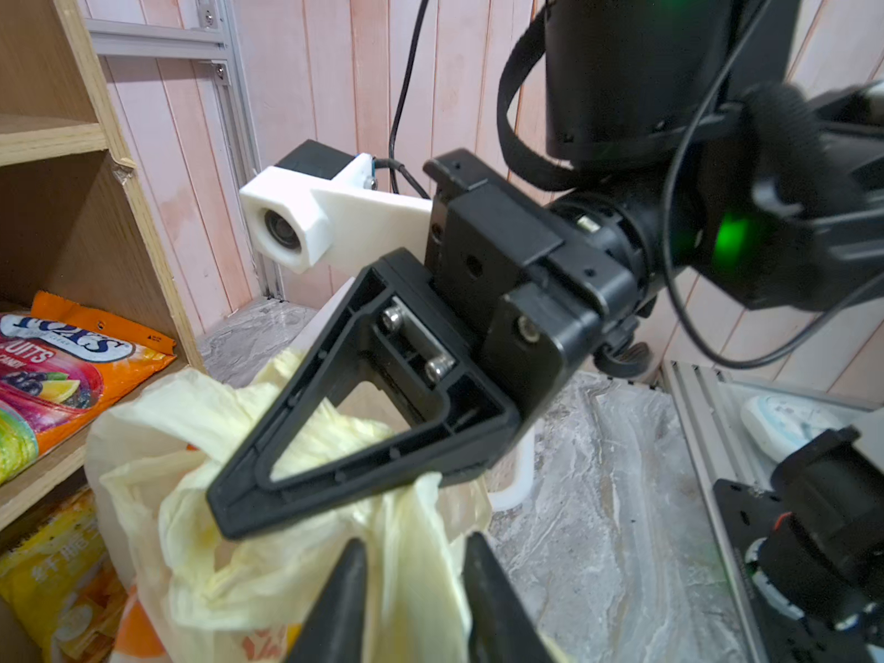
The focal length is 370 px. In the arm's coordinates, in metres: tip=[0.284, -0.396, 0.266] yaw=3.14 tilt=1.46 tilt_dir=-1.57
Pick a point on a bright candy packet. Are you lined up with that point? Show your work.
Bright candy packet: pixel (17, 378)
Spot straight below the gripper: (410, 556)
Gap right in the image ≈ -0.229 m
Gap up in the image ≈ 0.123 m
Image right, in the arm's axes = (cos(yaw), sin(yaw)) = (cos(3.14), sin(3.14)) = (-1.000, 0.002)
Image up, in the arm's axes = (-sin(yaw), cos(yaw)) = (-0.002, -1.000)
Move = gap right × image right + gap up × image up = -0.229 × (-1.000, 0.002) + 0.123 × (-0.002, -1.000) = (0.229, -0.123) m
Target = tip + move = (0.284, -0.396) + (0.229, -0.123) = (0.513, -0.519) m
Distance to move = √(0.229² + (-0.123)²) = 0.260 m
Lined up (within 0.02 m)? 0.260 ≥ 0.02, so no
